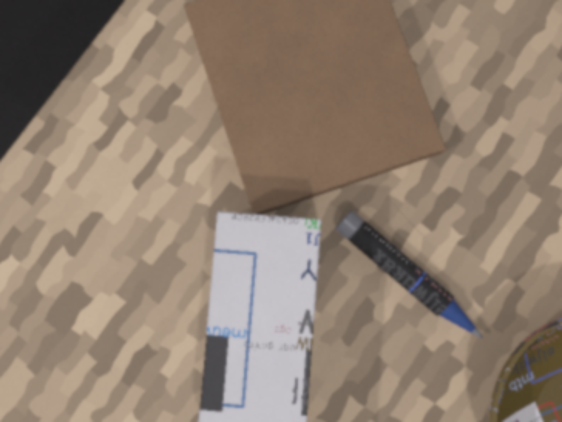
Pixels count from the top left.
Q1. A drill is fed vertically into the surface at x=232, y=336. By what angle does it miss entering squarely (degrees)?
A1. 0

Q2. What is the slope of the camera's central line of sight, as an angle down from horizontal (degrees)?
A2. 85

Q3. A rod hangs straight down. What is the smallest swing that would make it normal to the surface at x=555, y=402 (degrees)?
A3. 0

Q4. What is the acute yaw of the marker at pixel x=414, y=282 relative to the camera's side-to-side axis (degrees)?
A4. 41

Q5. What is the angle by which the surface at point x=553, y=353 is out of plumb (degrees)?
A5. 57

